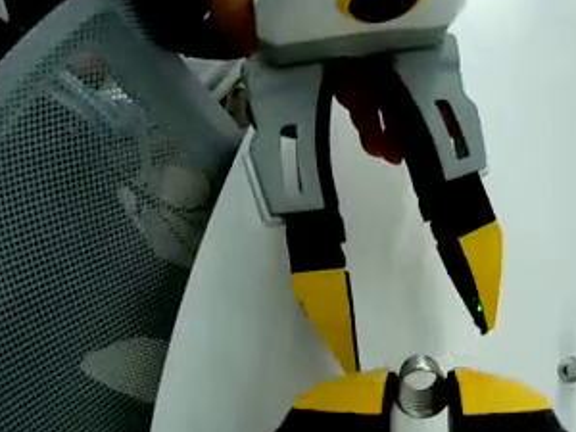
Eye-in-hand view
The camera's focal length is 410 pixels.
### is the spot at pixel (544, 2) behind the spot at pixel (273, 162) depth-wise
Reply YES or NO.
YES

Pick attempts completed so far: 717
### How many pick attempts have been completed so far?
717 pick attempts

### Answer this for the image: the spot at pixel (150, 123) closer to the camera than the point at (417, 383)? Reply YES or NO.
NO

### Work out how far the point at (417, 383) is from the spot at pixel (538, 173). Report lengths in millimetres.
I get 222 mm.

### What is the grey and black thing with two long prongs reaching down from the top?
A robotic gripper

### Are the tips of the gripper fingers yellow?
Yes, they are yellow.

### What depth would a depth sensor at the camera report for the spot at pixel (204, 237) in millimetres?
It's about 285 mm away.

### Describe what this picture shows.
A grey and black gripper with yellow-tipped fingers is over a white surface, with a small shiny metal piece held between yellow tips at the bottom edge and a dark mesh object on the left.

